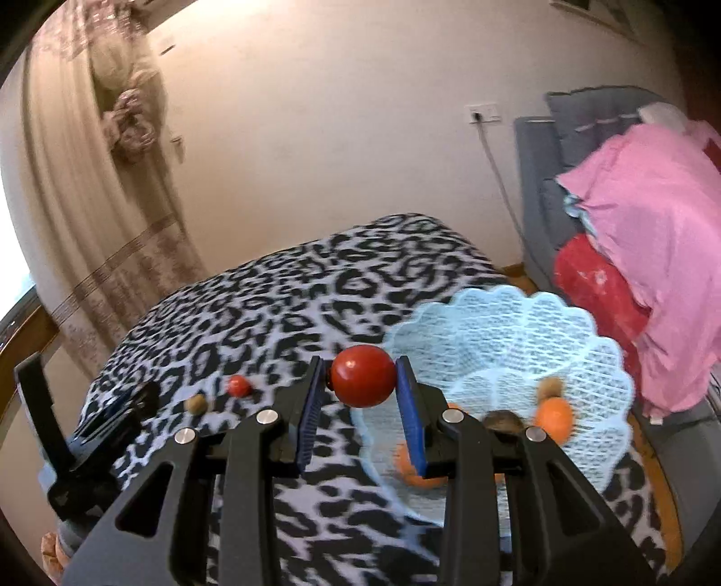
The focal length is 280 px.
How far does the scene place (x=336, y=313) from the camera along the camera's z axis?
14.35 inches

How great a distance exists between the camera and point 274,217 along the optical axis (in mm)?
1207

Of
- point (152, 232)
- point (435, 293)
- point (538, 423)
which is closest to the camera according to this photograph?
point (538, 423)

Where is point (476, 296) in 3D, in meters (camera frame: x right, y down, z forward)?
(0.115, 0.001, 0.249)

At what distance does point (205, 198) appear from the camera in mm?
1131

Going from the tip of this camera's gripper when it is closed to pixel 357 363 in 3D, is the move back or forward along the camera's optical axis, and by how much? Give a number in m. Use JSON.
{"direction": "back", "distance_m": 0.018}

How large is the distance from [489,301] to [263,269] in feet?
1.43

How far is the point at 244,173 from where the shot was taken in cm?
108.7

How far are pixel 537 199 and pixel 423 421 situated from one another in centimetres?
136.3

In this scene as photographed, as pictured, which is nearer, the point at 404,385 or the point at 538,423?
the point at 404,385

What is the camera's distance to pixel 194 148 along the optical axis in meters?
0.99

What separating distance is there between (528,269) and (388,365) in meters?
1.51

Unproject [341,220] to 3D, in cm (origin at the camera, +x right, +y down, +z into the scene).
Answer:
(-7.0, -34.2, 122.8)

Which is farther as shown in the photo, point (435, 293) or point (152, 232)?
point (152, 232)

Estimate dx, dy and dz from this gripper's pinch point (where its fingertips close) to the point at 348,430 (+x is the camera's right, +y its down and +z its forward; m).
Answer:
(-0.009, 0.086, 0.101)

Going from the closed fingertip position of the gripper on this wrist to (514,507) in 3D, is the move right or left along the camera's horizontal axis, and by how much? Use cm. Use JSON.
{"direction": "right", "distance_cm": 4.2}

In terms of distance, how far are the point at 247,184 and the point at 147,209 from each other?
0.53m

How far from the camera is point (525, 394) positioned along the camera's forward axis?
20.2cm

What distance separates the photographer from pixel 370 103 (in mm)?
955

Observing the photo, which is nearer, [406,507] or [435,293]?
[406,507]

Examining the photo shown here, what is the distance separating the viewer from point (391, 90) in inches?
36.39

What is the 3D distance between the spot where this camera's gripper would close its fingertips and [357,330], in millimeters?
204

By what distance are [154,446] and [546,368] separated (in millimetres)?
456

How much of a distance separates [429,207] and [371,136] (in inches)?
16.47

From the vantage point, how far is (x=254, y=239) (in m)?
1.26

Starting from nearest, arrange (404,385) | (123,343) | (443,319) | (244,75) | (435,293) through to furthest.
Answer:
(404,385), (443,319), (435,293), (123,343), (244,75)

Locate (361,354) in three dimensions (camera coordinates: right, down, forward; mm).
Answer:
(2, 25, 114)
